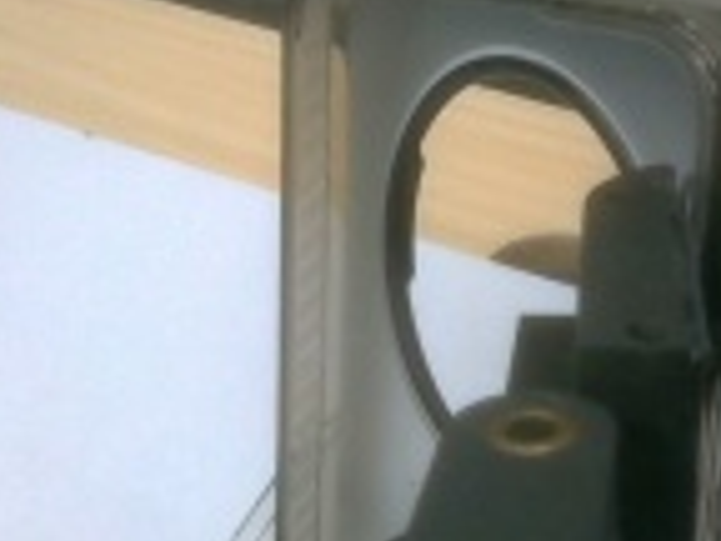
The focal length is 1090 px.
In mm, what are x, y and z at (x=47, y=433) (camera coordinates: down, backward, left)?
(38, -287, 71)

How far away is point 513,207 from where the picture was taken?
348mm

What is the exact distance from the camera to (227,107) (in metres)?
0.403

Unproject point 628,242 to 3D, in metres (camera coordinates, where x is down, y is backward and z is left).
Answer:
(-0.002, -0.092, -0.023)

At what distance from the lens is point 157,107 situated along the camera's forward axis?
0.406m

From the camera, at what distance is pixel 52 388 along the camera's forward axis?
0.297 m

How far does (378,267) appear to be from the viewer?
155 millimetres

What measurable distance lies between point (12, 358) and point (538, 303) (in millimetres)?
134

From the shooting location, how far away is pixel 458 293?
297 millimetres

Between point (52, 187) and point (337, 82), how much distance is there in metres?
0.220

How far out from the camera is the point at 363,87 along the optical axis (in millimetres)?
147

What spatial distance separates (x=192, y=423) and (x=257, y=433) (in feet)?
0.053

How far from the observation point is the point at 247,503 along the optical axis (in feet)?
0.874

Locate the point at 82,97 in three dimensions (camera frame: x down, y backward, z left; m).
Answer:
(-0.062, -0.415, 0.095)

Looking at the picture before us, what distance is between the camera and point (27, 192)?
1.151 feet
